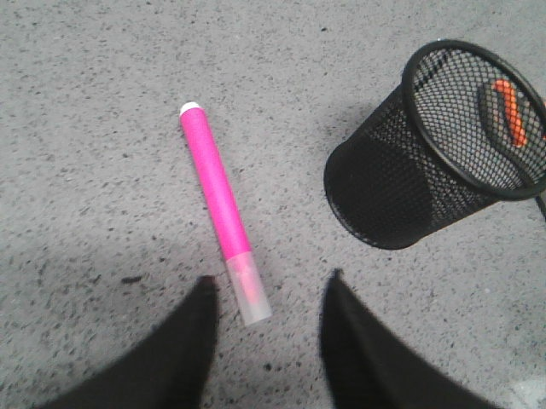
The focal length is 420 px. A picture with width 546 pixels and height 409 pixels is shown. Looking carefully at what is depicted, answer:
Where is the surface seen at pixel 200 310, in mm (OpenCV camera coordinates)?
(-19, 31, 108)

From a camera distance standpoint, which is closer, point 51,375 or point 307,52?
point 51,375

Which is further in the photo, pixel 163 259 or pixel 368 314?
pixel 163 259

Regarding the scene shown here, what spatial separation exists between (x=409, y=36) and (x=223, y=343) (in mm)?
299

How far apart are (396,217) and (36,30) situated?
0.237m

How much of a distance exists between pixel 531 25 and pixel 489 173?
29.4cm

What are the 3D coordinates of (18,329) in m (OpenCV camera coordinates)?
(-0.114, 0.063, 0.189)

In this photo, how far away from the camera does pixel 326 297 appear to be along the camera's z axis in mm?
131

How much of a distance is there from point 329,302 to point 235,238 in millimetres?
109

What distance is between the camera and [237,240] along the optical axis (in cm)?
22.6

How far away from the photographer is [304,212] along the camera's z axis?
0.263 meters

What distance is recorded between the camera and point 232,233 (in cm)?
22.7

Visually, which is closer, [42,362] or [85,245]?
[42,362]

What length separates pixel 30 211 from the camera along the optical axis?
210mm

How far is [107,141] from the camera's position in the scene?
23.8 cm

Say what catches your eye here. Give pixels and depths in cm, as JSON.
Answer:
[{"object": "pen", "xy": [218, 208], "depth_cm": 23.1}]

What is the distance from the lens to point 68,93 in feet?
0.793

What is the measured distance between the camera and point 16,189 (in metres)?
0.212
